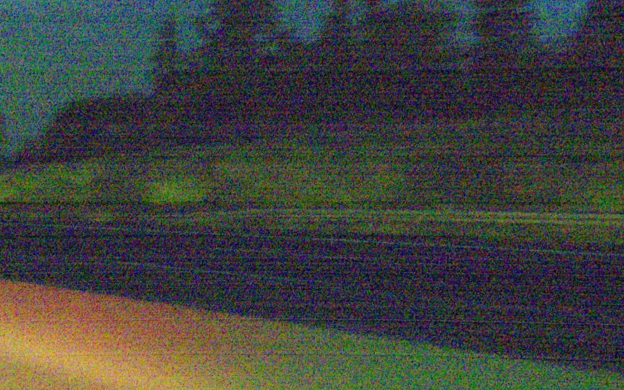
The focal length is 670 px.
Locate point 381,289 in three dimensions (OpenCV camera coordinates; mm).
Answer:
(1044, 1419, 10630)

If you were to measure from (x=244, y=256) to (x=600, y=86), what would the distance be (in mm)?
34642

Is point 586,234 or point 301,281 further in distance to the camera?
point 586,234

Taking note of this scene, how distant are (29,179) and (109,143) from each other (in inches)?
410

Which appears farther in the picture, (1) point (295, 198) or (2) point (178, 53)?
(2) point (178, 53)

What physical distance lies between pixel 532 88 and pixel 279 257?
33861 millimetres

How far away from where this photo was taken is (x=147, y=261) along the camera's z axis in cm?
1441

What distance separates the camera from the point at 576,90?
127 feet

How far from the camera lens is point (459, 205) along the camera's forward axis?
2591cm

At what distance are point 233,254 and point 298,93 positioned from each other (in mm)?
38665

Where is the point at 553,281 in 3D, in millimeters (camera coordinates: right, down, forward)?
(3881, 1357, 11498)

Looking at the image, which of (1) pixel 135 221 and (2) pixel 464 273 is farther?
(1) pixel 135 221

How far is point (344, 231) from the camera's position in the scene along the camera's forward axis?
24643 mm

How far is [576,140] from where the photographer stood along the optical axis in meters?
27.4

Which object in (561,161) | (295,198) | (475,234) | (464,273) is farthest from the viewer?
(295,198)

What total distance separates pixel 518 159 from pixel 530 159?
42.1 inches

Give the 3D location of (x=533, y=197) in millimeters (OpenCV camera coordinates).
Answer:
(7702, 61, 24771)

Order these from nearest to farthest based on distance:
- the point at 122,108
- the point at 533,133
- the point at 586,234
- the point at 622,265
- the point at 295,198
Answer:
the point at 622,265
the point at 586,234
the point at 533,133
the point at 295,198
the point at 122,108

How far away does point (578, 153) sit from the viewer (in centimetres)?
2633

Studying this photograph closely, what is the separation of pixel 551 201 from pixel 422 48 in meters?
28.4

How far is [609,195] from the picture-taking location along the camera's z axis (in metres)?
23.4

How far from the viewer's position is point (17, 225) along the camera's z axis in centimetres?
2938

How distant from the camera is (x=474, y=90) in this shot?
48240mm
